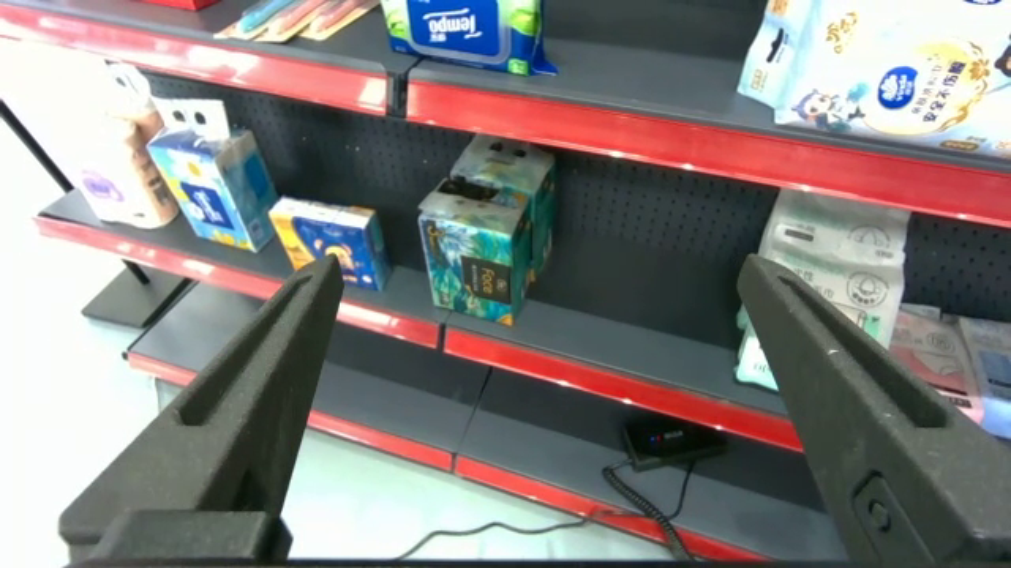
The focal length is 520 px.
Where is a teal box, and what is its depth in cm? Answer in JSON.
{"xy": [476, 220], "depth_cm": 66.7}
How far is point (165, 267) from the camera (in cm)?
88.4
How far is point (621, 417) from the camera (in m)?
1.048
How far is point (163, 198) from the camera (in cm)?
88.5
